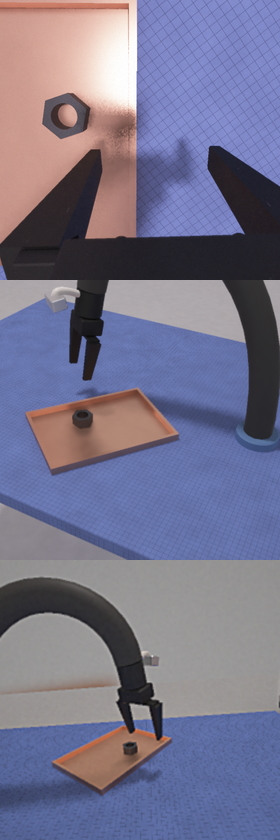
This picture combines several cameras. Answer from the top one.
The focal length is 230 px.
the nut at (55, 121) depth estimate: 22.2 cm
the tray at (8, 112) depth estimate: 23.2 cm
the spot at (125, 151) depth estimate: 24.2 cm
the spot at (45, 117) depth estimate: 21.4 cm
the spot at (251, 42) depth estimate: 22.8 cm
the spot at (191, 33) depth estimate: 22.5 cm
